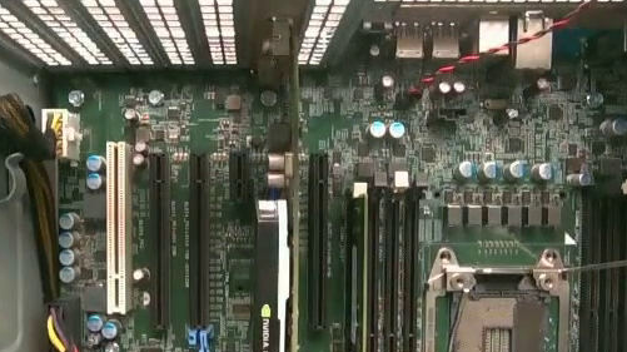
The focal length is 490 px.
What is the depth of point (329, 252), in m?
0.256
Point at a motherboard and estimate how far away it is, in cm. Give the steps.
Position in the image: (401, 256)
Edges: (63, 259), (580, 263)
Size in the image = √((580 − 63)² + (263 − 259)²) = 517 px
Actual size ≈ 27.0 cm
Distance = focal length × actual size / size in the image = 490 × 27.0 / 517 = 25.6 cm
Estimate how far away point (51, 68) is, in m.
0.244
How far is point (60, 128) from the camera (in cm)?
23.3
